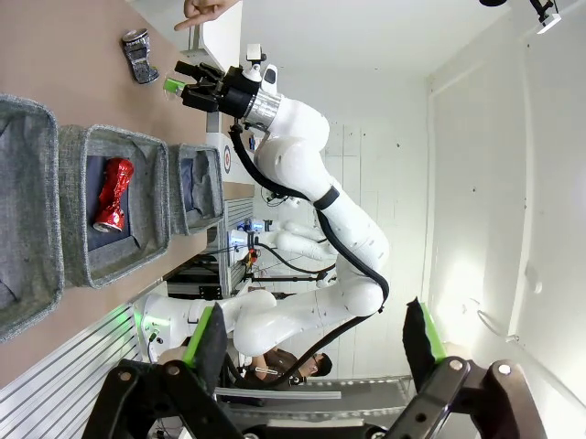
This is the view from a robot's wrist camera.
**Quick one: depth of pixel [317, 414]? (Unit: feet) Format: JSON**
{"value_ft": 11.5}

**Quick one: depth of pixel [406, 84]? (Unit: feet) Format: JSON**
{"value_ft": 11.4}

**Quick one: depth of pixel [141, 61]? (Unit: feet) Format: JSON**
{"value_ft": 1.8}

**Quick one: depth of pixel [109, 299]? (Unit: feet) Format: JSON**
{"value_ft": 1.7}

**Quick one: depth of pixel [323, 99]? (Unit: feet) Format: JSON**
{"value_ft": 11.6}

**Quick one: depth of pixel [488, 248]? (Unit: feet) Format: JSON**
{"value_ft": 8.0}

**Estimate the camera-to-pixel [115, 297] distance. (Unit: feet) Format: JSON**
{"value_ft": 1.8}

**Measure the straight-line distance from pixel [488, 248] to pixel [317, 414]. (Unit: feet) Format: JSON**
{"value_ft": 8.9}

